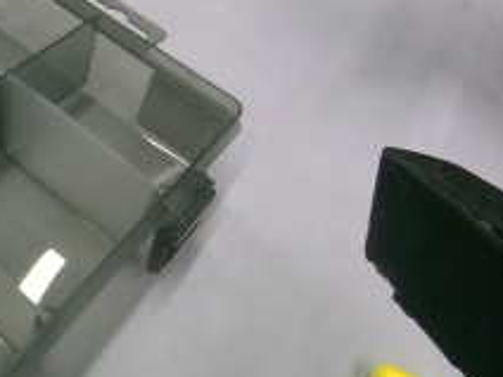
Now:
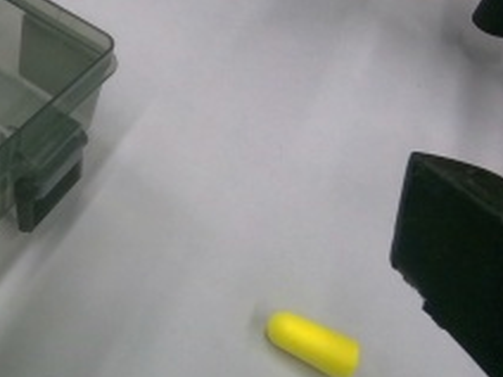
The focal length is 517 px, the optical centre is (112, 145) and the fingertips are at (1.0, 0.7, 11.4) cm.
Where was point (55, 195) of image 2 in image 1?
[183, 242]
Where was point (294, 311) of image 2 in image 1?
[395, 364]
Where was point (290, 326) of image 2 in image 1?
out of view
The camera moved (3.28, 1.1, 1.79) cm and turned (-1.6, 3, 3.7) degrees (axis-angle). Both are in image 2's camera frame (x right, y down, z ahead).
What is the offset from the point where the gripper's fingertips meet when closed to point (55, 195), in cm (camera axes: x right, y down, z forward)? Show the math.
In image 1: (183, 242)
Lens distortion: small
Corrected for the turn = (183, 242) rotated by (1.6, -3, -3.7) degrees = (161, 223)
Parallax in x = 161 - 55 = 106 px
Pixels from centre = 161 - 112 = 49 px
Depth = (focal length * move right - pixels from centre * move ahead) / parallax = (517 * 3.28 - 49 * 1.79) / 106 = (1695.76 - 87.71) / 106 = 1608.05 / 106 = 15.2 cm
Right of the camera = (x - centre x) * depth / focal length = (55 - 112) * 15.2 / 517 = -1.7 cm
Down from the camera = (y - centre y) * depth / focal length = (195 - 145) * 15.2 / 517 = 1.5 cm
From the fingertips = (right, down, depth) - fingertips = (-1.7, 1.5, 15.2) - (1.0, 0.7, 11.4) = (-2.7, 0.8, 3.8) cm
Would closing now pinch that exact spot? no
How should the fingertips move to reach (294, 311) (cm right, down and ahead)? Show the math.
In image 1: (395, 364)
Lens distortion: small
Corrected for the turn = (395, 364) rotated by (1.6, -3, -3.7) degrees = (370, 324)
Parallax in x = 370 - 294 = 76 px
Pixels from centre = 370 - 112 = 258 px
Depth = (focal length * move right - pixels from centre * move ahead) / parallax = (517 * 3.28 - 258 * 1.79) / 76 = (1695.76 - 461.82) / 76 = 1233.94 / 76 = 16.2 cm
Right of the camera = (x - centre x) * depth / focal length = (294 - 112) * 16.2 / 517 = 5.7 cm
Down from the camera = (y - centre y) * depth / focal length = (311 - 145) * 16.2 / 517 = 5.2 cm
From the fingertips = (right, down, depth) - fingertips = (5.7, 5.2, 16.2) - (1.0, 0.7, 11.4) = (4.7, 4.5, 4.8) cm
Would closing now pinch that exact spot? no
